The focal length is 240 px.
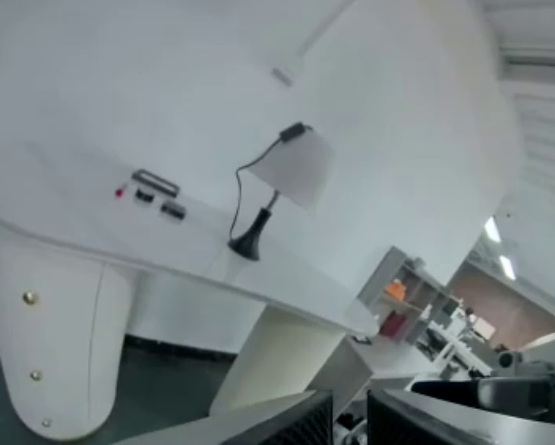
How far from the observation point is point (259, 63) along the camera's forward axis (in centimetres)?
84.3

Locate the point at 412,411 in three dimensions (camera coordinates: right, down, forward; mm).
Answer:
(47, 69, 60)

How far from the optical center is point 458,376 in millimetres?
2333

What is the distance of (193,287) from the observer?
3.227 feet

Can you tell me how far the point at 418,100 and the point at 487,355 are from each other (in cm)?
371.9

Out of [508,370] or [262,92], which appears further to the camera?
[262,92]

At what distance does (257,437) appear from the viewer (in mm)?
58

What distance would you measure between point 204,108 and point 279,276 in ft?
2.10

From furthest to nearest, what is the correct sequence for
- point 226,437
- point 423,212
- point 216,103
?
point 423,212 → point 216,103 → point 226,437

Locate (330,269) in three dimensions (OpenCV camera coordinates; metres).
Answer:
(0.267, 0.236, 1.189)

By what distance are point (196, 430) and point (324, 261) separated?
1134 mm

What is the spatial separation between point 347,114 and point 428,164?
584 mm

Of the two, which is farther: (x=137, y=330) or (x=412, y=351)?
(x=412, y=351)

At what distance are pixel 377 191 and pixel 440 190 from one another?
514 millimetres

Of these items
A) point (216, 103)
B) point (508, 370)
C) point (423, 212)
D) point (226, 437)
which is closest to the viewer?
point (226, 437)

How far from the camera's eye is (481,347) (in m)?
2.42

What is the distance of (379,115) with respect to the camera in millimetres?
1021

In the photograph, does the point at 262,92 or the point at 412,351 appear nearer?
the point at 262,92

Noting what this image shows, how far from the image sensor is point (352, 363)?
3.544 feet

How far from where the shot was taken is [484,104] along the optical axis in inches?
45.41

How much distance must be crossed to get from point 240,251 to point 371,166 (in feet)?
2.55

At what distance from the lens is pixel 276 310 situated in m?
0.63

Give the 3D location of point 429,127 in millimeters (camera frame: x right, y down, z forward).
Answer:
(772, -555, 1105)
